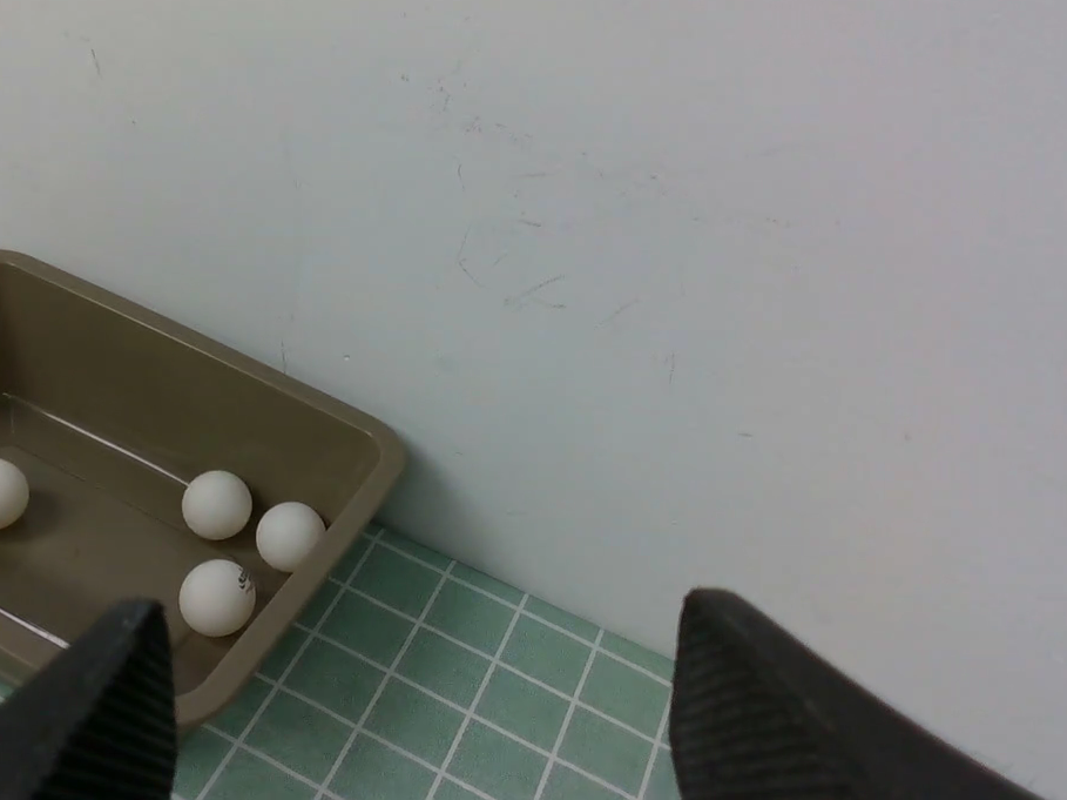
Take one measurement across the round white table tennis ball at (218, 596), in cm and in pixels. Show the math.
Physical size ≈ 3.9 cm
Edges: (190, 625), (245, 571)
Size in the image = √((245 - 190)² + (625 - 571)²) = 77 px
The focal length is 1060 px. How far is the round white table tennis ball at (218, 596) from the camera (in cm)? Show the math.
Depth = focal length · physical size / size in the image = 1060 · 3.9 / 77 = 53.7 cm
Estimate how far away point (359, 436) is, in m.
0.587
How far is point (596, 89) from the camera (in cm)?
46.0
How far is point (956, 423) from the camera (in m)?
0.477
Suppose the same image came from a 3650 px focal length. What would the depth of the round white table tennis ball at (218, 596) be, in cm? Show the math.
Depth = focal length · physical size / size in the image = 3650 · 3.9 / 77 = 184.9 cm
